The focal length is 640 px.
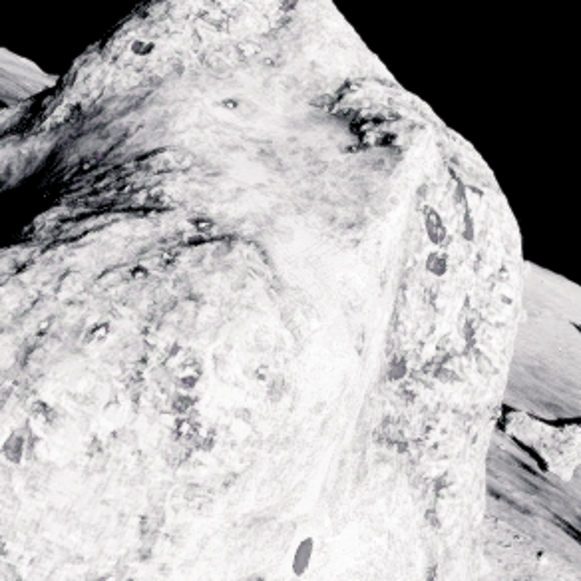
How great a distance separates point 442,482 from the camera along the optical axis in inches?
87.6

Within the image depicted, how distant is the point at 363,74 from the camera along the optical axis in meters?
2.45

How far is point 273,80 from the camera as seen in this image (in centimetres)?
238

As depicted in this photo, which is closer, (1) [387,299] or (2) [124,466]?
(2) [124,466]

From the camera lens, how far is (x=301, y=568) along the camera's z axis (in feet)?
6.18

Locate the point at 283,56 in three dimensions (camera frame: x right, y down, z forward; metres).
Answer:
(-0.03, -0.95, 2.44)

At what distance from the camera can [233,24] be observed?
2467 millimetres

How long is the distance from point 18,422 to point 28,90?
25.9m

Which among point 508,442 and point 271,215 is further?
point 508,442

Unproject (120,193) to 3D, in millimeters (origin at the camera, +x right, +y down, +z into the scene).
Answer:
(-484, -283, 1790)

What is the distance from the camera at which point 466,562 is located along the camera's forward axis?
9.68 ft

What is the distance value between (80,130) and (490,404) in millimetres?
1827

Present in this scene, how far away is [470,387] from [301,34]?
1490 millimetres

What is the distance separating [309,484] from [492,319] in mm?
866

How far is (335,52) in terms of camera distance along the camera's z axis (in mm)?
2446

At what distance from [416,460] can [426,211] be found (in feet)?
2.53

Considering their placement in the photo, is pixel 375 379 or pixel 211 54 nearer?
pixel 375 379

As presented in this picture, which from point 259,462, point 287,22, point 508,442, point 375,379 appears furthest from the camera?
point 508,442

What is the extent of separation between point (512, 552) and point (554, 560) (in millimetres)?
339

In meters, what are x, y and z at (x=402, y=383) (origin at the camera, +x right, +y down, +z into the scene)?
(0.34, 0.26, 2.06)

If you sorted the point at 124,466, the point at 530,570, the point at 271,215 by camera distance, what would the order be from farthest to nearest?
the point at 530,570 → the point at 271,215 → the point at 124,466

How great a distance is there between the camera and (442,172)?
2082 mm

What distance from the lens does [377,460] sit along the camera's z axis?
2031mm
